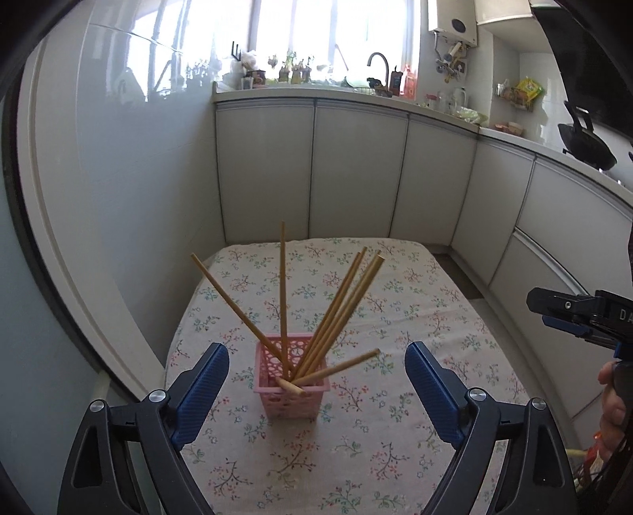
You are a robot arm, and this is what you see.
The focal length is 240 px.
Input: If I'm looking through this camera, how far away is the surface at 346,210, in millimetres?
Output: 1084
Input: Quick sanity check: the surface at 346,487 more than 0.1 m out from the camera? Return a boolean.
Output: True
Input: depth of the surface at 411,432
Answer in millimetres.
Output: 276
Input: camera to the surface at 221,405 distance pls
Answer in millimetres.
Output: 292
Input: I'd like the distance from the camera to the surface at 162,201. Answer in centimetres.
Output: 50.1
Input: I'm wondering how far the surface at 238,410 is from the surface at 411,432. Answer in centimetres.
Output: 24.5
